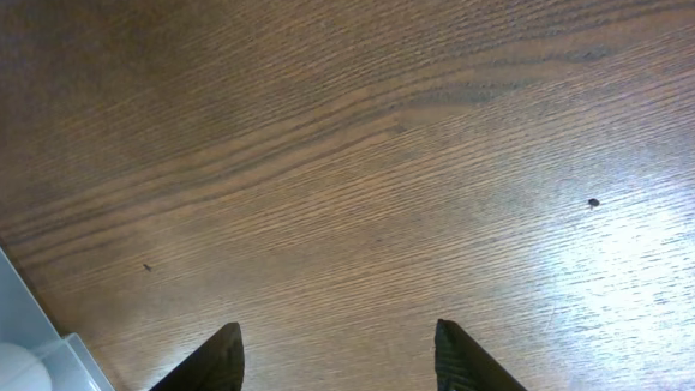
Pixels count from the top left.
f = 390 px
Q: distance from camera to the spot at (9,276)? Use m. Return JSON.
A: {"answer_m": 0.248}
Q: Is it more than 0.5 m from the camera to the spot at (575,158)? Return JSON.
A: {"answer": false}
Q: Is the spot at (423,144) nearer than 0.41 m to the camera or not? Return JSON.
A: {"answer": true}
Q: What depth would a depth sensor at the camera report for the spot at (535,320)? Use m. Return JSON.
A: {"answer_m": 0.222}
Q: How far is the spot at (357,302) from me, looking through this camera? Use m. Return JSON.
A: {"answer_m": 0.231}
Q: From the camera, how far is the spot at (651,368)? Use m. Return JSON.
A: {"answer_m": 0.223}
